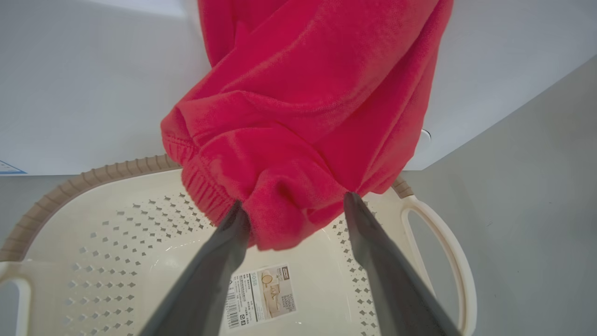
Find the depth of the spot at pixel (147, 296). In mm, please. approx. 238 millimeters
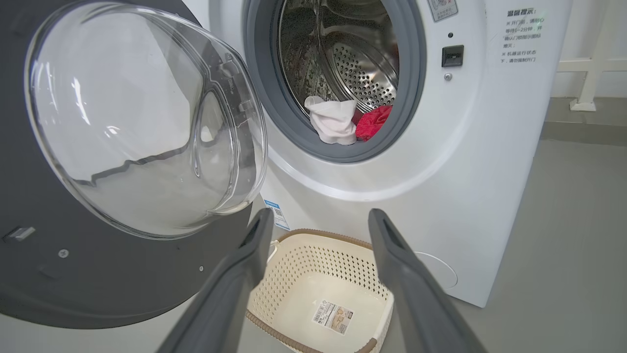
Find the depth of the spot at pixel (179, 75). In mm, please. approx. 284 millimeters
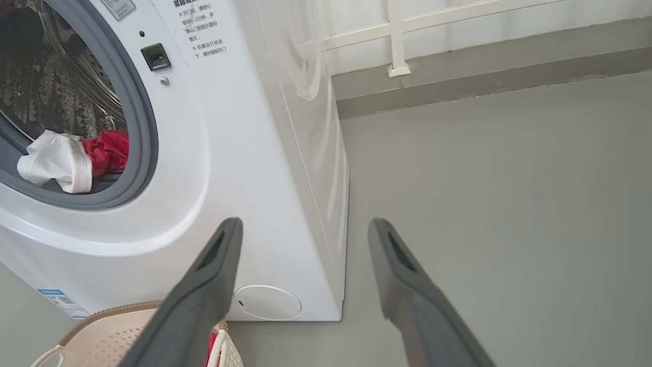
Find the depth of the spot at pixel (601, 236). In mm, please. approx. 591 millimeters
